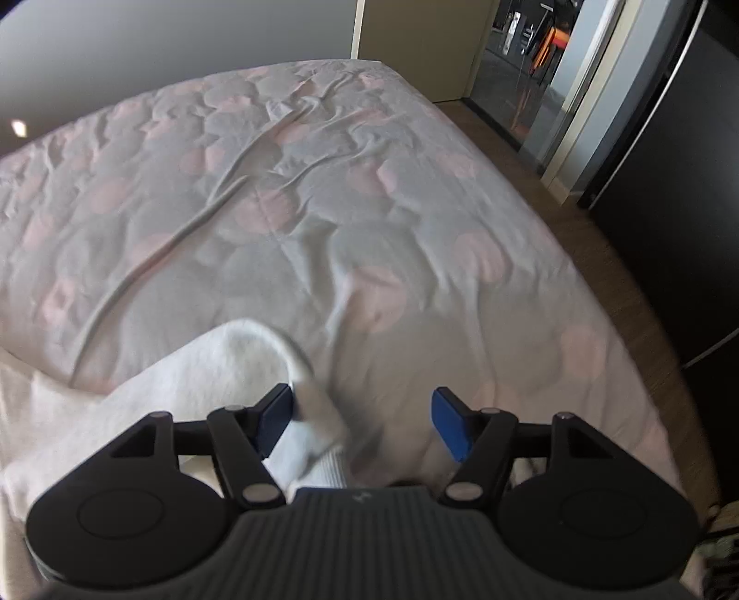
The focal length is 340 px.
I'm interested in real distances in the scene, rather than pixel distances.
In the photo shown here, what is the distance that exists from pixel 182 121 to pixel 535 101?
8.139 feet

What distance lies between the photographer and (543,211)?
3.993 ft

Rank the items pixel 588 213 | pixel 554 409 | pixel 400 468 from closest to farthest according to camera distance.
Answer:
pixel 400 468 → pixel 554 409 → pixel 588 213

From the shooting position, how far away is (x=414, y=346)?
12.70 inches

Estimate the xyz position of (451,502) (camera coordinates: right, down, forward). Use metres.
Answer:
(0.016, 0.036, 0.054)

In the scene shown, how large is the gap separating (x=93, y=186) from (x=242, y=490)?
1.876 feet

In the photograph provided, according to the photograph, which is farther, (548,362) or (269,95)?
(269,95)

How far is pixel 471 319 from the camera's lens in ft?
1.132

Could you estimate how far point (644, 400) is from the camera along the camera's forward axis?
0.322m

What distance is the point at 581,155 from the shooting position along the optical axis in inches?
42.46

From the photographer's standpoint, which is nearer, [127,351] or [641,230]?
[127,351]

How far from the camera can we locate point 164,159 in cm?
42.9

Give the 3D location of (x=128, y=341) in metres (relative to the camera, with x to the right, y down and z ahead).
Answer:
(-0.235, 0.034, 0.283)

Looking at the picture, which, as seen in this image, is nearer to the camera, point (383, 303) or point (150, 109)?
point (383, 303)

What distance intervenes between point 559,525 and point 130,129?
0.746 meters

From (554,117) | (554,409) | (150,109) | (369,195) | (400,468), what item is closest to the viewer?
(400,468)

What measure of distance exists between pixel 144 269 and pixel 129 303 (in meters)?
0.044

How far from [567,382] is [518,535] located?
346mm

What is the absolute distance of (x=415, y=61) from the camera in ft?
4.120

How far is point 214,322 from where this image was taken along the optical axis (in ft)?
1.007

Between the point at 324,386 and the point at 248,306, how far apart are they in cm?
10.8

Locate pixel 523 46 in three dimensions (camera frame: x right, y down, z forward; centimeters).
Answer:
(157.4, -257.5, 239.0)

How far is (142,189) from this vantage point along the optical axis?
1.282 ft
